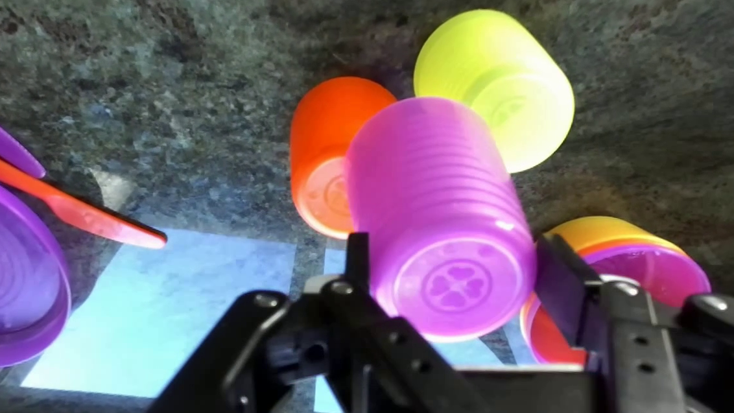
estimated depth of point (588,63) - 293 millimeters.
estimated depth of point (401,293) - 153 millimeters.
estimated depth of point (692,220) - 353 millimeters.
estimated depth of point (508,191) - 164 millimeters.
